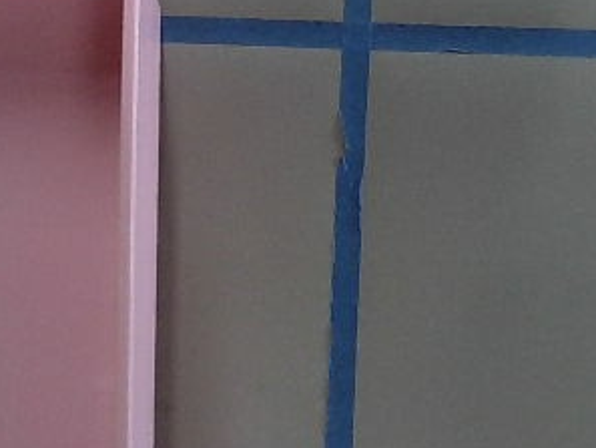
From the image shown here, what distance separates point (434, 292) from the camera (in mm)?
349

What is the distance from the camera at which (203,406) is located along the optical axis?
350 millimetres

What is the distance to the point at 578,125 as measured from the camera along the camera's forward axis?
0.346 meters

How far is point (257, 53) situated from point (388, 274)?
95 millimetres

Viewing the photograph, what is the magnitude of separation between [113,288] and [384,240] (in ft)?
0.335

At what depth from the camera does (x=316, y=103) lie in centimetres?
34.4

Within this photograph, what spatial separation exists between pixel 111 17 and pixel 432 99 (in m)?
0.124

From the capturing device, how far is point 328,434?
35.2 centimetres

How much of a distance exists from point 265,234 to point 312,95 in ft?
0.178

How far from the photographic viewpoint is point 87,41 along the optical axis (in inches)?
13.34

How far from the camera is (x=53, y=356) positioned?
0.346 meters

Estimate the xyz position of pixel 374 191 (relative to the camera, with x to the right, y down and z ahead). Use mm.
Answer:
(28, -12, 347)

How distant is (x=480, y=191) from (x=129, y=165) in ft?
0.508

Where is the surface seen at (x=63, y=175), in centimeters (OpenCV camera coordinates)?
(-8.8, -1.8, 34.2)

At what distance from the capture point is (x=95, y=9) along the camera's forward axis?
0.338 metres

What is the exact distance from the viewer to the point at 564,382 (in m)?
0.352

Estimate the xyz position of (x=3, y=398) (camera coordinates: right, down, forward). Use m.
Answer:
(-0.110, 0.065, 0.347)

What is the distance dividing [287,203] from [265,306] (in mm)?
39
